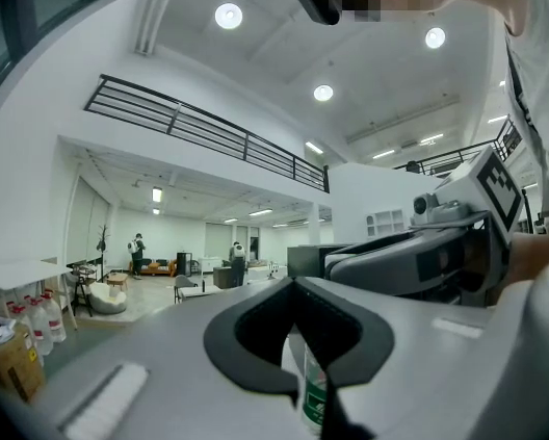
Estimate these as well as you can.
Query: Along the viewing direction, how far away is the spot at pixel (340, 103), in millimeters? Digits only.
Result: 4403
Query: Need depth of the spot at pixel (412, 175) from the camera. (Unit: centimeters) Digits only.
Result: 300.2
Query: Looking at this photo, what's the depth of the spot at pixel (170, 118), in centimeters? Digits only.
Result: 223.4
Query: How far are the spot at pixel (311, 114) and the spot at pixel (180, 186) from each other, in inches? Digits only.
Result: 195.3
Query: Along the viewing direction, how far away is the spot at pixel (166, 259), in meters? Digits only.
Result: 6.002
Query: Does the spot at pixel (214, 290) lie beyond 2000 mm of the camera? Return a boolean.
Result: True
